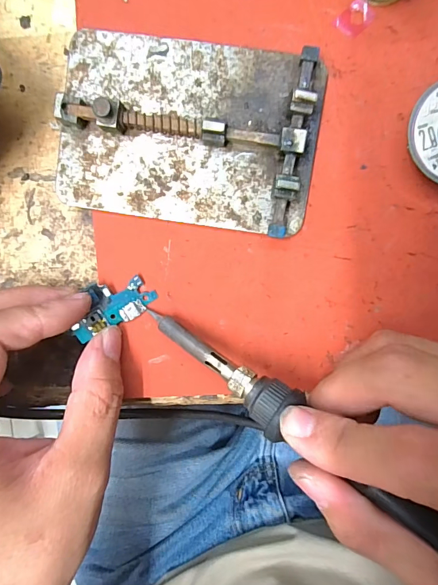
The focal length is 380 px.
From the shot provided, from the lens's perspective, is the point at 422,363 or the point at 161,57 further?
the point at 161,57

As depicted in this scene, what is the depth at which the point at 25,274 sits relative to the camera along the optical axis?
7.66 inches

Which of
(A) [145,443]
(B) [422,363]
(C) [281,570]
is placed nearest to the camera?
(B) [422,363]

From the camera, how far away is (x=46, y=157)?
18.9 centimetres

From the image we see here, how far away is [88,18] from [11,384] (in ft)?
0.590

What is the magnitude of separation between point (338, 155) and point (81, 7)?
0.448ft

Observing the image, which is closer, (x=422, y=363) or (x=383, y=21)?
(x=422, y=363)

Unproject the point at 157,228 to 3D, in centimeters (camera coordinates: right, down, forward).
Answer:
(-2.9, -3.1, 18.2)

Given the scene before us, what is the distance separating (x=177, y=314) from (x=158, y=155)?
0.075 metres

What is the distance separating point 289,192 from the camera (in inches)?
6.47

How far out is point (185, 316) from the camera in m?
0.187

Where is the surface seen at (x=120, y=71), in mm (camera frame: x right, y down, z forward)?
(-45, -101, 174)

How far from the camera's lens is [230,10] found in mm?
172

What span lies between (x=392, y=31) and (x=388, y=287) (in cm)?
11.3

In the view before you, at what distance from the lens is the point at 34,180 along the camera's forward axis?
19.0 centimetres

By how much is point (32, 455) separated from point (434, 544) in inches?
6.03

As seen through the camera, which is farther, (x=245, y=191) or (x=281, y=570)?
(x=281, y=570)

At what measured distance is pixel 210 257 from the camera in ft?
0.602

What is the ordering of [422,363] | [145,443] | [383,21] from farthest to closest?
[145,443], [383,21], [422,363]

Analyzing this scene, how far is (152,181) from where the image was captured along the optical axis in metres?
0.178

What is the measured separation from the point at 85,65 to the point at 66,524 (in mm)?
195

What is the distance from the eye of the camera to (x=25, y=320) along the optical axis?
0.494 feet

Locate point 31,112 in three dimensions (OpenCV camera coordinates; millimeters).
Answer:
(-92, -88, 186)
